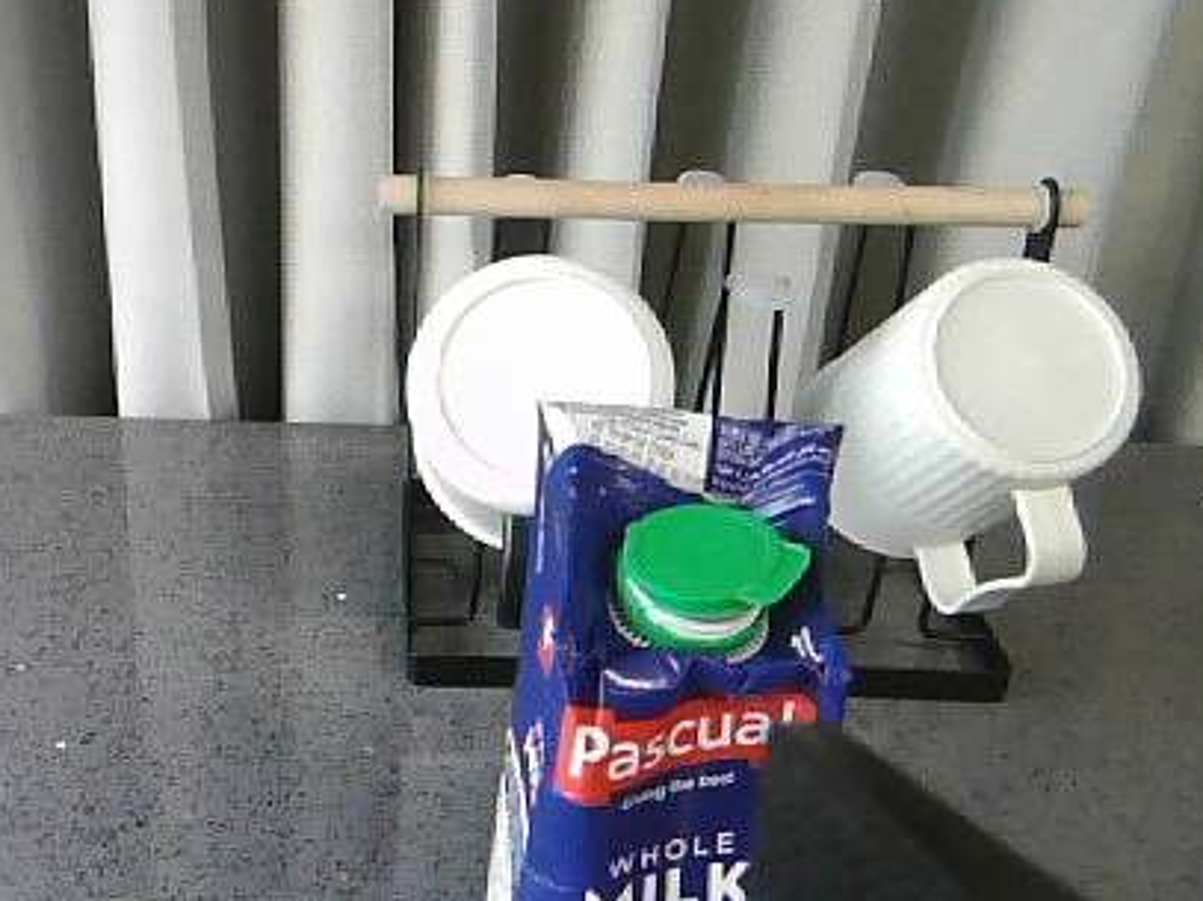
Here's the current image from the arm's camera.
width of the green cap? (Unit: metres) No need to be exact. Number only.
0.03
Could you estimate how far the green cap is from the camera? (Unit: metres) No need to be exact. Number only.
0.28
